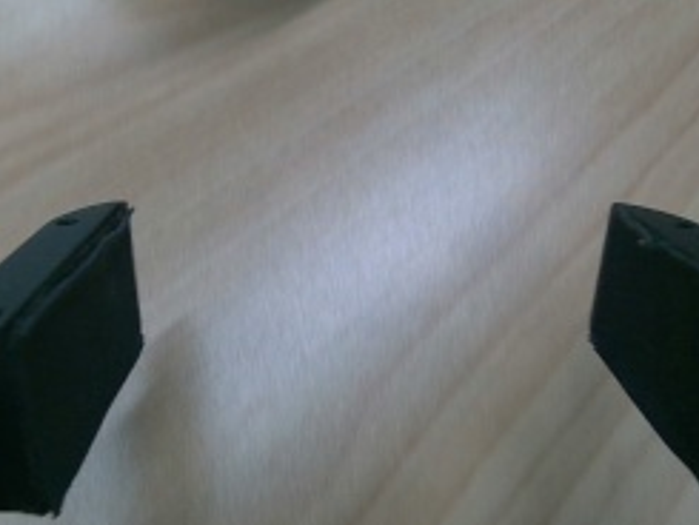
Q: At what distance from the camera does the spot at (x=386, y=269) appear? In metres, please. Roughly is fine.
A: approximately 0.13 m
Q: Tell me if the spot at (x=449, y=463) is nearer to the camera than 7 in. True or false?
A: true
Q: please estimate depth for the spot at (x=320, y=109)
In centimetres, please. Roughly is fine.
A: approximately 14 cm
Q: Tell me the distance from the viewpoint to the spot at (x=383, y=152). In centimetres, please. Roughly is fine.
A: approximately 14 cm
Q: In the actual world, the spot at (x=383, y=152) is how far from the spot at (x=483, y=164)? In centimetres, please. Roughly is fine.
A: approximately 2 cm
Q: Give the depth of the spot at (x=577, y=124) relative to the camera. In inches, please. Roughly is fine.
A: approximately 6 in
